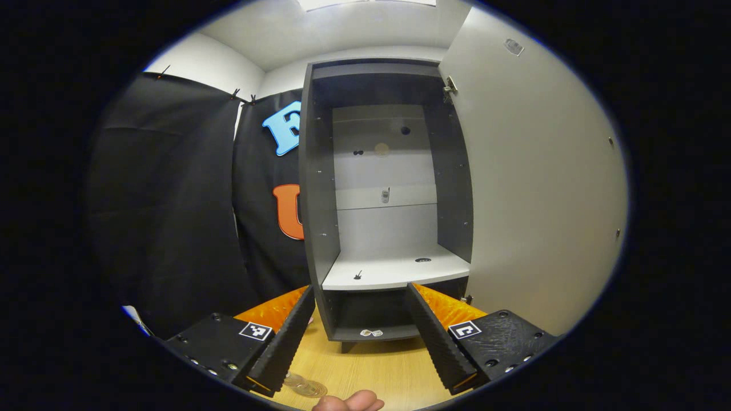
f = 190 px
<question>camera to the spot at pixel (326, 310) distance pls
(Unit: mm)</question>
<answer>342 mm.</answer>
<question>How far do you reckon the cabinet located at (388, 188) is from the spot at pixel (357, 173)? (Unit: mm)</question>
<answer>121 mm.</answer>
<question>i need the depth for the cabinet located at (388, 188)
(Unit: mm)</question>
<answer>613 mm.</answer>
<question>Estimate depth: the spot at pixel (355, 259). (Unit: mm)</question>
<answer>516 mm.</answer>
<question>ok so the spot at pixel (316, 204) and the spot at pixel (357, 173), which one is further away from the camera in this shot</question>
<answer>The spot at pixel (357, 173).</answer>
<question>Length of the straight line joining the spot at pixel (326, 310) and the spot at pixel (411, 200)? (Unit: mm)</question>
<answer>466 mm.</answer>
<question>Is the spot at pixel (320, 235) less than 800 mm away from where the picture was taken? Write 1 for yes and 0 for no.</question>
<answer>1</answer>
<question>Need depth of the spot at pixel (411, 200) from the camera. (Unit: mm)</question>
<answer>612 mm.</answer>
